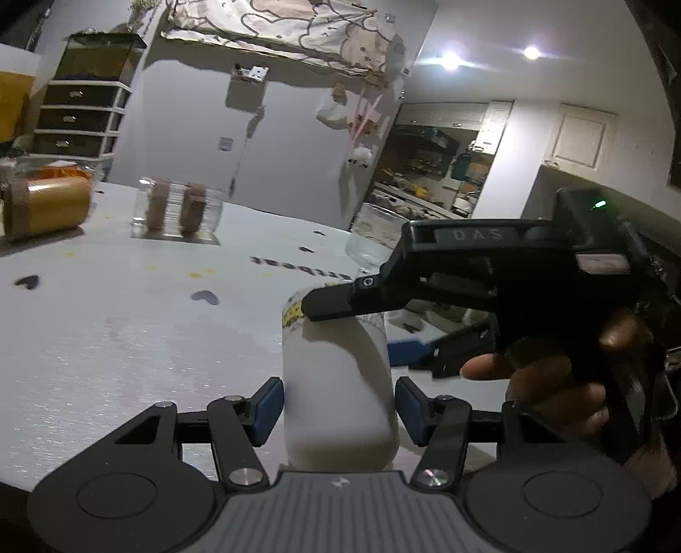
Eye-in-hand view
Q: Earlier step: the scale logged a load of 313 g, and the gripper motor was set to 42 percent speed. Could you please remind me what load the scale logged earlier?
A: The scale logged a load of 313 g.
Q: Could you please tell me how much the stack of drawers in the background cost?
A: I'm sorry, but I can't tell the price of the drawers from a photo.
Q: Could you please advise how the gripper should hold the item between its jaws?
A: Close the jaws gently and evenly around its sides, and keep it upright while moving it.
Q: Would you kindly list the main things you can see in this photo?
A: I can see a white cylindrical object, a black gripper, a hand holding a black tool marked DAS, a tabletop with clear containers on it, a stack of drawers, wall cabinets and ceiling lights.
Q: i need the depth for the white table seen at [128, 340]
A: 0.6 ft
